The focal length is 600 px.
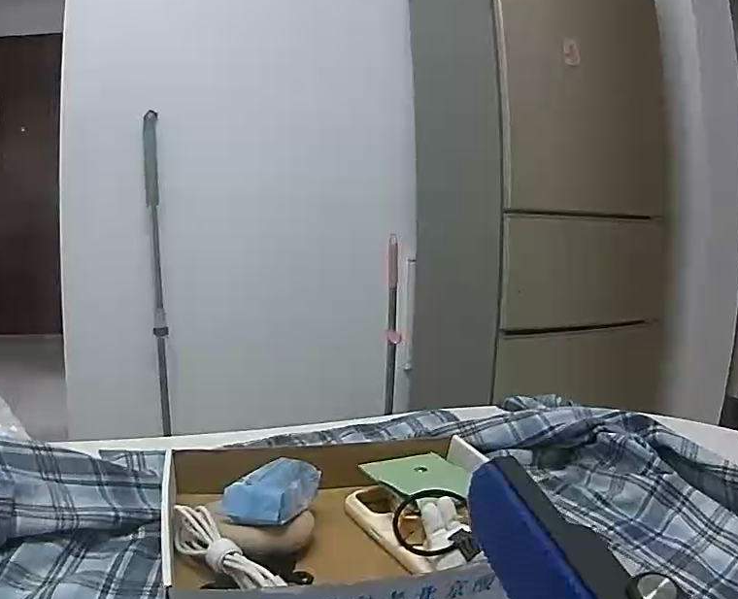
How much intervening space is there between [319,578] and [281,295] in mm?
1241

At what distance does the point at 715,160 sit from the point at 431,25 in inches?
35.78

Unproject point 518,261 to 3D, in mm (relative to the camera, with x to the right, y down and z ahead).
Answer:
(316, -77, 1228)

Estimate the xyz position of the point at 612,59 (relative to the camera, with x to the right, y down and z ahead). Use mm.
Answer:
(600, -541, 1244)

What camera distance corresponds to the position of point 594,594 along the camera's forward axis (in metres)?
0.075

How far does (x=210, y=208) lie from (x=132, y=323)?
1.168ft

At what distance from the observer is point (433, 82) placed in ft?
4.843

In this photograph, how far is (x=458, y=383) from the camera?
1.436 metres

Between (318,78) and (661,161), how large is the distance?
0.920 m

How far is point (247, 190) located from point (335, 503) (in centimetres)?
116.3

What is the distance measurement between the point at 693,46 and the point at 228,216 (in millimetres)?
1438

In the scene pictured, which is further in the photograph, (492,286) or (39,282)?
(39,282)

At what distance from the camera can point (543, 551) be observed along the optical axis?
8.8cm

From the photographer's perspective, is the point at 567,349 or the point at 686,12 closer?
the point at 567,349

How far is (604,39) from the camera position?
122.9 centimetres

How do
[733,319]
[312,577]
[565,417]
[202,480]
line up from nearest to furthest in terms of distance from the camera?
[312,577], [202,480], [565,417], [733,319]

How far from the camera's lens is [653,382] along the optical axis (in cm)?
144.2

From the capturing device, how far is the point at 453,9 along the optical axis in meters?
1.317

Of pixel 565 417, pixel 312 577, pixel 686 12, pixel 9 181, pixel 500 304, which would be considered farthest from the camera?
pixel 9 181

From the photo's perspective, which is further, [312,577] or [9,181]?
[9,181]

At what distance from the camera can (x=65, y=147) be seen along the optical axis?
1.302 meters

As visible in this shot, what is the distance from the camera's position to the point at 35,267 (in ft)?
11.682

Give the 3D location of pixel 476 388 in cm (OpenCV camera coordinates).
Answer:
(25.2, 20.2, 135.4)
